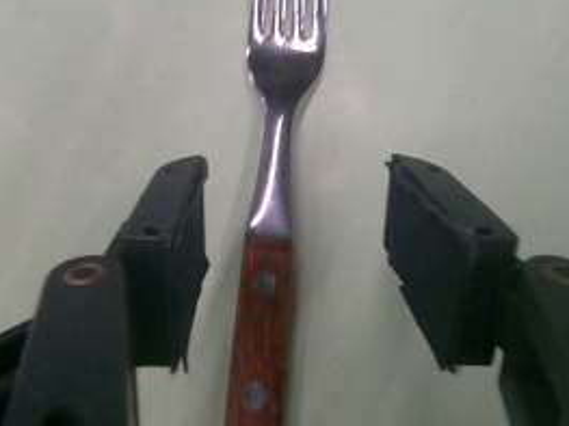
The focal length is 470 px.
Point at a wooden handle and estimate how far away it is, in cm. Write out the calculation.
Location: (267, 280)
Edge pixels: (234, 331), (288, 336)
Apparent span = √((288 - 234)² + (336 - 331)²) = 54 px
True span ≈ 1.5 cm
Distance from the camera = focal length · true span / apparent span = 470 · 1.5 / 54 = 13.1 cm
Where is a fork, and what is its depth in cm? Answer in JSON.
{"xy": [284, 52], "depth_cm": 14.9}
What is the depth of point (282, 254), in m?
0.128
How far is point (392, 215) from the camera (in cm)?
9.9
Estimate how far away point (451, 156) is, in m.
0.137
